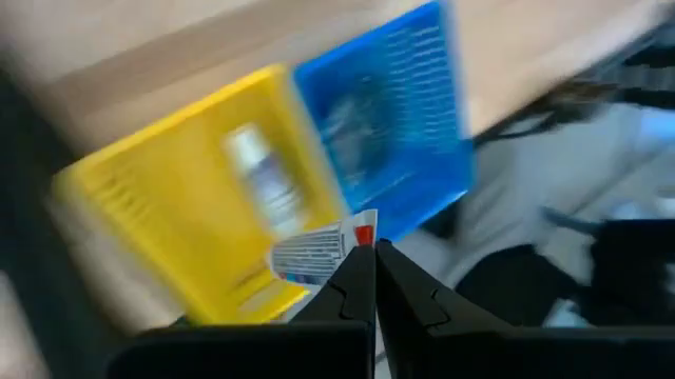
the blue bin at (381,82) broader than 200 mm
no
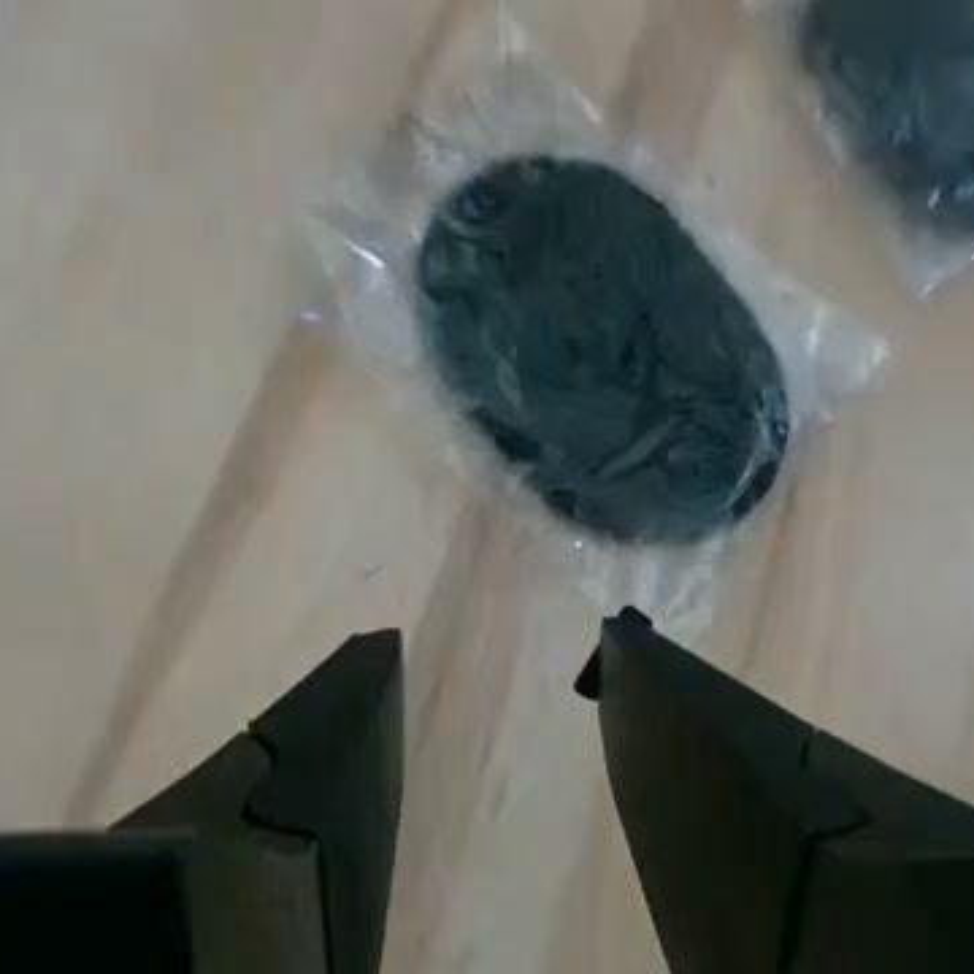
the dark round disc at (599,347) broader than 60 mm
yes
